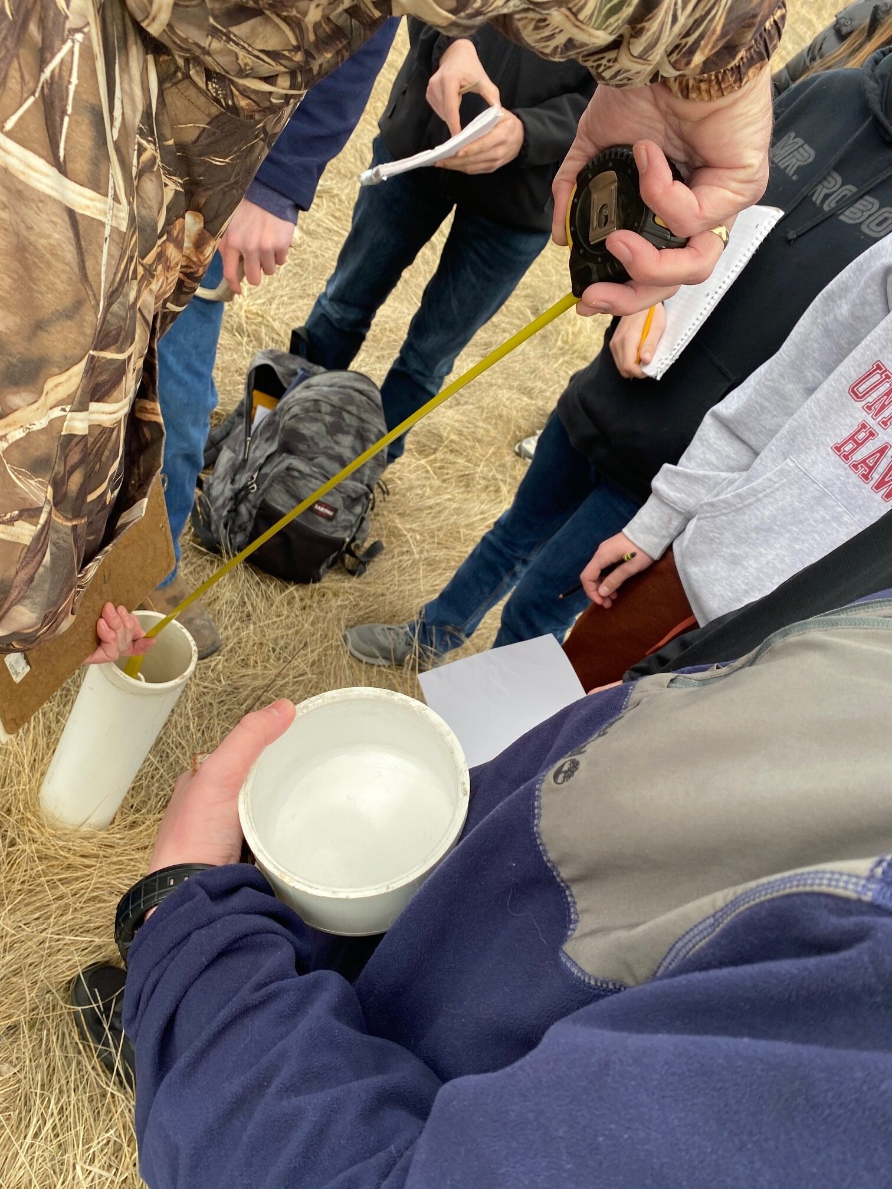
Q1. distance the black wristwatch at pixel x=149, y=900 and the spiral notebook at pixel x=710, y=289
Report lengths in inches.
A1. 27.0 in

